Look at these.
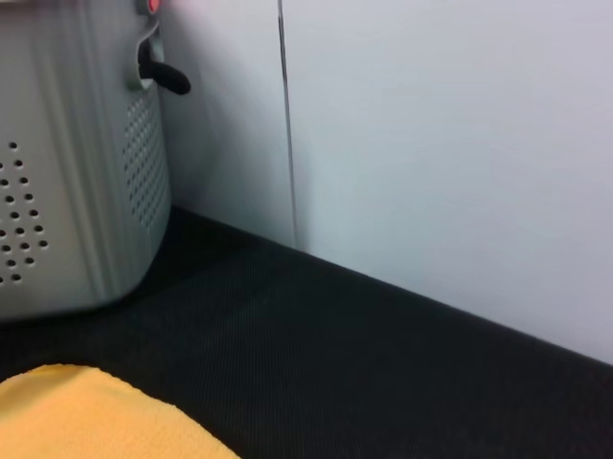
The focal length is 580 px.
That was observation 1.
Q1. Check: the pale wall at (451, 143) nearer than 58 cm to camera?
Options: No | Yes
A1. Yes

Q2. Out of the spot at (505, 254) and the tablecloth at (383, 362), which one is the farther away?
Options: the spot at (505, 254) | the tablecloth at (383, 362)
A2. the spot at (505, 254)

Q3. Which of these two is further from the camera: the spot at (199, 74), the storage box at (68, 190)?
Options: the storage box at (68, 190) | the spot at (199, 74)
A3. the spot at (199, 74)

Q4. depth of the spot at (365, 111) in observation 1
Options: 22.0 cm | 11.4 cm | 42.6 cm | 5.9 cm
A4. 42.6 cm

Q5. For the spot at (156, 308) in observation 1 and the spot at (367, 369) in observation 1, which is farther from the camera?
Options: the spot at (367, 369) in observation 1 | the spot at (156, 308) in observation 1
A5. the spot at (156, 308) in observation 1

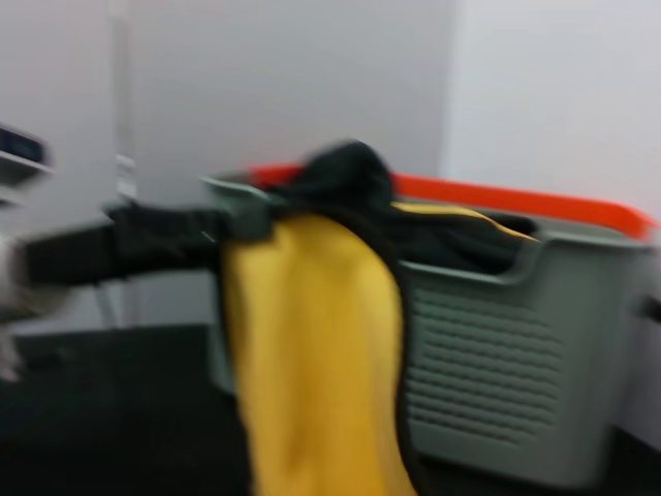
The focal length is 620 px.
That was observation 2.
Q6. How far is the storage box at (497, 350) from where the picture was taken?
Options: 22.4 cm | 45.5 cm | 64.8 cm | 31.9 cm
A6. 45.5 cm

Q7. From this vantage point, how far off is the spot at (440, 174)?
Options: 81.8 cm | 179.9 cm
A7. 81.8 cm

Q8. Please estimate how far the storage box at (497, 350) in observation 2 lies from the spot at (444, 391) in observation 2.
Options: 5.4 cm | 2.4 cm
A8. 5.4 cm

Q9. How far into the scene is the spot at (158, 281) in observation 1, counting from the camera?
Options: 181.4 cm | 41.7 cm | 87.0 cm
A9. 41.7 cm

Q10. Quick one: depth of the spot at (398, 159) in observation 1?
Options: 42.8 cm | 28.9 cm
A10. 42.8 cm

